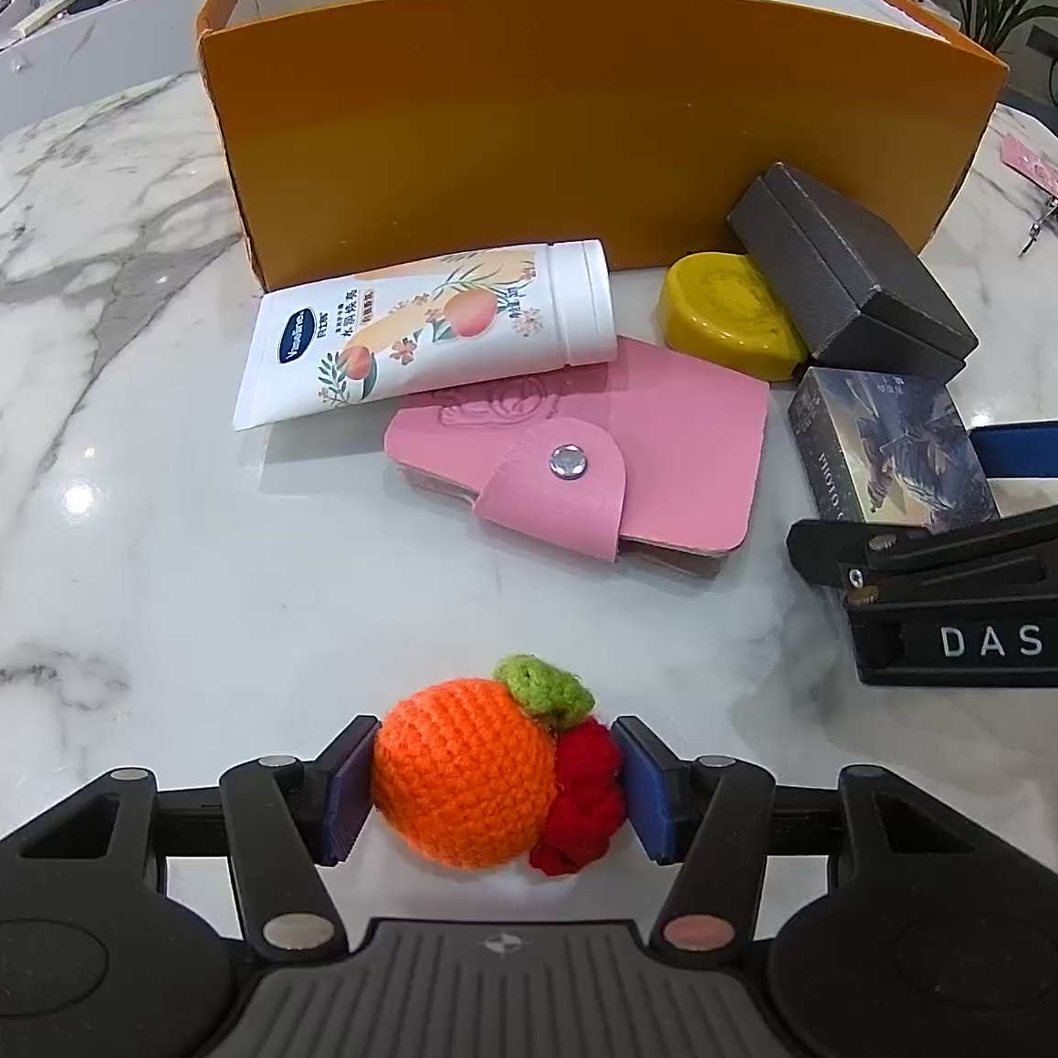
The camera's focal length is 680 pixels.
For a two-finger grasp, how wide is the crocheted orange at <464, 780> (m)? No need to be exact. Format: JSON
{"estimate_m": 0.03}

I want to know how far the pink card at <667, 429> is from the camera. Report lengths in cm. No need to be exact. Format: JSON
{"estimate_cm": 18}

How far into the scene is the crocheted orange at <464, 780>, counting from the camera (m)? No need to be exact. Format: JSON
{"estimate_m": 0.12}

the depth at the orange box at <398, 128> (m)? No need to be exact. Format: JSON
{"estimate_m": 0.17}

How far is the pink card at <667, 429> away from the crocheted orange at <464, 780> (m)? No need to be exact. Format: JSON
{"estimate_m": 0.11}

